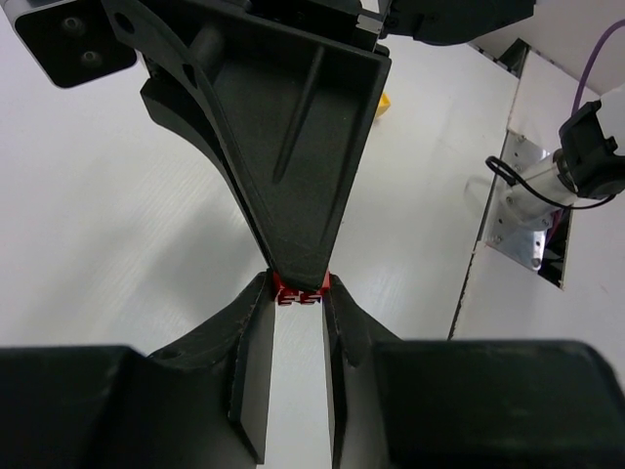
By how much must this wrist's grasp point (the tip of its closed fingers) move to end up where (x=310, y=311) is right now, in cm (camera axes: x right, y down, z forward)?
(0.1, 5.8, 23.5)

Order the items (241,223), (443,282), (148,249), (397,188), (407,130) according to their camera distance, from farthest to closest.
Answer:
(407,130) > (397,188) > (443,282) > (241,223) > (148,249)

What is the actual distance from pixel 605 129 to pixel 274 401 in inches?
16.15

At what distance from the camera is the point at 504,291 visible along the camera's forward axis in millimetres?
459

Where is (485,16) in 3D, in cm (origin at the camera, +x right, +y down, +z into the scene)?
(8.5, -10.9, 18.9)

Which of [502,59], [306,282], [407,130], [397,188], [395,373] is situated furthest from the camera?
[502,59]

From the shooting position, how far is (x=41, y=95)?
37.8cm

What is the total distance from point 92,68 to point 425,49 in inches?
20.57

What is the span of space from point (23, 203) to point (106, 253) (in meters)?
0.08

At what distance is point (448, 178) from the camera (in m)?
0.50

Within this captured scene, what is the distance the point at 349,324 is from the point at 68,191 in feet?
1.18

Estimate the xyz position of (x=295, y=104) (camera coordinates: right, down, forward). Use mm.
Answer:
(-7, -45, 132)

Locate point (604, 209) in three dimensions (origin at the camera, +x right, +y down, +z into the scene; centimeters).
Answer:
(43.2, -3.8, 56.7)

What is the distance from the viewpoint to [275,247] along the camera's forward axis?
117mm

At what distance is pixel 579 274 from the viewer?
0.51m

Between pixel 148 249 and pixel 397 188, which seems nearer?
pixel 148 249

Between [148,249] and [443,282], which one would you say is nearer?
[148,249]

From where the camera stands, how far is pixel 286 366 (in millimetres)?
359

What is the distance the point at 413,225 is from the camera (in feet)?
1.50

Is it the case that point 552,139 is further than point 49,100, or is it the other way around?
point 552,139

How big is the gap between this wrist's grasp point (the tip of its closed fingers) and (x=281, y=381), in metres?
0.24

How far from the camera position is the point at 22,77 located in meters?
0.38

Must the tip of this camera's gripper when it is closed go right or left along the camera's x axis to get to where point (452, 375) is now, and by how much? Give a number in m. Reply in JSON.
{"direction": "right", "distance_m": 0.018}

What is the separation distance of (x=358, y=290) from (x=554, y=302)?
26.3 centimetres

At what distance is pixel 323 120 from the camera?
131mm

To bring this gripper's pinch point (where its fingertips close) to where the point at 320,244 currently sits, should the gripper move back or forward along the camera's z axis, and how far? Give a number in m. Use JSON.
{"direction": "back", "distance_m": 0.031}
